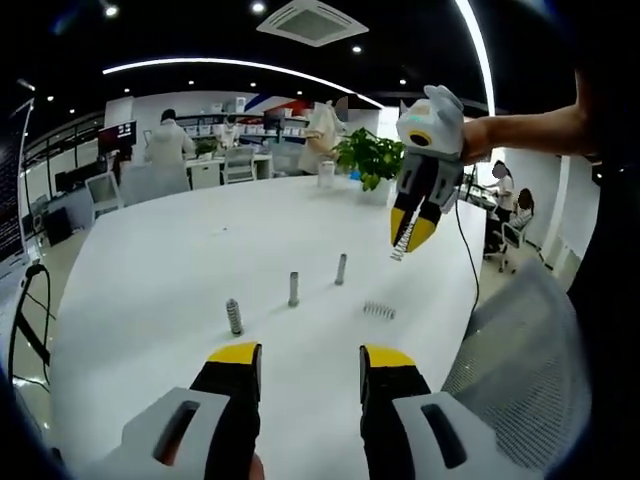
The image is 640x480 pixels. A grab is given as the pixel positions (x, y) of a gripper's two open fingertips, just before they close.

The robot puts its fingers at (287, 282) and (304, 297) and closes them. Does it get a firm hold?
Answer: Yes

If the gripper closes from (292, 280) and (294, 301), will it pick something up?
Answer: Yes

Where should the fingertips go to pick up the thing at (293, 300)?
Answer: [[278, 284], [309, 297]]

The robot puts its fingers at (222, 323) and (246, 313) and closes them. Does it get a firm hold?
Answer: Yes

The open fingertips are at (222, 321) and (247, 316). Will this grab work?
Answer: Yes

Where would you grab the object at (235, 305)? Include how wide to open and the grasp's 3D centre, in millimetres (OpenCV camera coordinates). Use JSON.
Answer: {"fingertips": [[221, 326], [247, 312]], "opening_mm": 41, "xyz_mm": [-102, 88, 246]}

